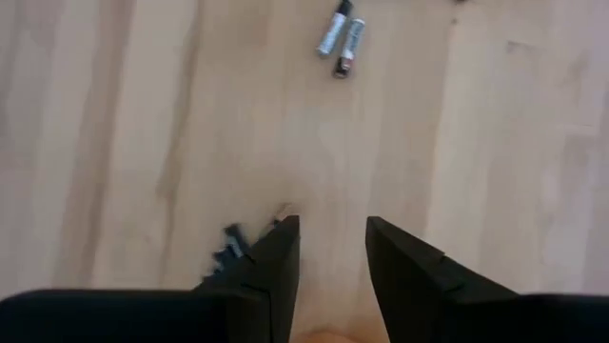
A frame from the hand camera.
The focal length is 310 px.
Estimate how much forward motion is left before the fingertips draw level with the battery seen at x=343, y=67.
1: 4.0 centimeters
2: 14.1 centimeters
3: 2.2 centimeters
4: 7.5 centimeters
2

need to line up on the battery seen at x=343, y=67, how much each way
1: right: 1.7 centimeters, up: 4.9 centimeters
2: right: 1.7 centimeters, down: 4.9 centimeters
1

